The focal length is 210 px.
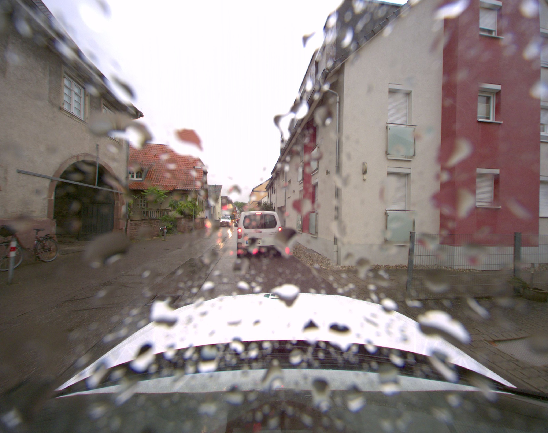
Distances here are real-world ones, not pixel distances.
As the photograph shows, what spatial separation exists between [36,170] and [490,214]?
14.5 metres

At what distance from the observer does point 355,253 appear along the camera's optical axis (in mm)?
6708

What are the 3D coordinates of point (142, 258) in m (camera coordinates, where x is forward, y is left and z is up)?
(7.18, 4.72, -1.48)

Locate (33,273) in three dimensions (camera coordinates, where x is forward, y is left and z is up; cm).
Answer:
(481, 574, -135)

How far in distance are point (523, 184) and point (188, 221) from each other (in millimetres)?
20916

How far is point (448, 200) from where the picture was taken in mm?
6859

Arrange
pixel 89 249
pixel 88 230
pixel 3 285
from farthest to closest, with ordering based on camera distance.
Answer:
pixel 88 230 → pixel 89 249 → pixel 3 285

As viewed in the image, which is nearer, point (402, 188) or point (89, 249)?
point (402, 188)

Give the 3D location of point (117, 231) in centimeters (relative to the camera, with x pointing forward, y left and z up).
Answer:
(1047, 818, -83)

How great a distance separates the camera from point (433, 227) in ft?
23.4

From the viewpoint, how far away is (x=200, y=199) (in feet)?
79.5

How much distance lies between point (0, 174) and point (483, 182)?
14.3m

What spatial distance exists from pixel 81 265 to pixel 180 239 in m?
8.21

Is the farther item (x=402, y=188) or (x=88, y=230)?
(x=88, y=230)

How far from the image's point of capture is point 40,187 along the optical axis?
251 inches

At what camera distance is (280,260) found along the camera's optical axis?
7744 mm

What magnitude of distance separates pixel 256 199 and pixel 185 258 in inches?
1964

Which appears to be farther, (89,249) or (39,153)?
(89,249)

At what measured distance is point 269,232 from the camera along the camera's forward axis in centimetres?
779

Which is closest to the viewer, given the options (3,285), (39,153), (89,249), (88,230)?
(3,285)

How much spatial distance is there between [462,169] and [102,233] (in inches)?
612

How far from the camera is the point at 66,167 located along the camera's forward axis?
729 centimetres

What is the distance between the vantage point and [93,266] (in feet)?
19.2
